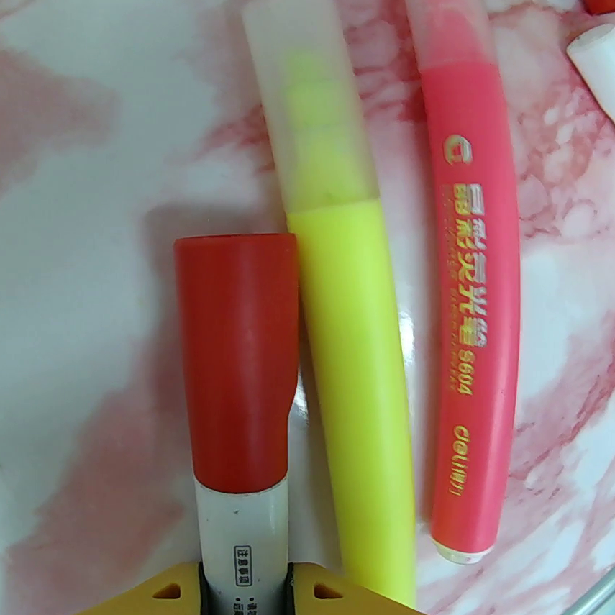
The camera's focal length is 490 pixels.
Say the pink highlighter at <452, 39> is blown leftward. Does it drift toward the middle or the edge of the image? The middle
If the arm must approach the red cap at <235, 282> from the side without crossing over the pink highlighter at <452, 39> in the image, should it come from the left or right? Left
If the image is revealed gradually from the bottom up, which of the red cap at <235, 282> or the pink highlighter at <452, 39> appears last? The pink highlighter
